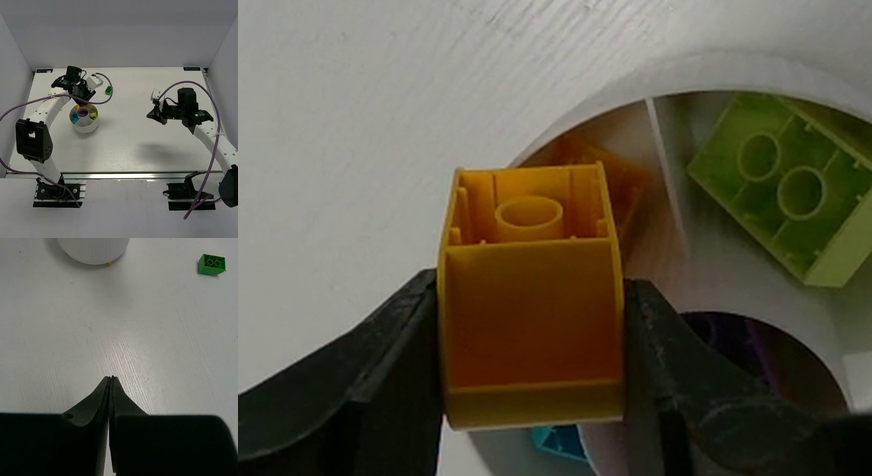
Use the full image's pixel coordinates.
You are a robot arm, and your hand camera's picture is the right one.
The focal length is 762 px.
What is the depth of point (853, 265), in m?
0.181
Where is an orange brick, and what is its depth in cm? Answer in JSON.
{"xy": [527, 296], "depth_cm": 13.5}
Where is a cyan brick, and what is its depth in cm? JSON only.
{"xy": [559, 443], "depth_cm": 23.8}
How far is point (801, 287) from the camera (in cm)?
17.8
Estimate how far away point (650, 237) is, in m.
0.195
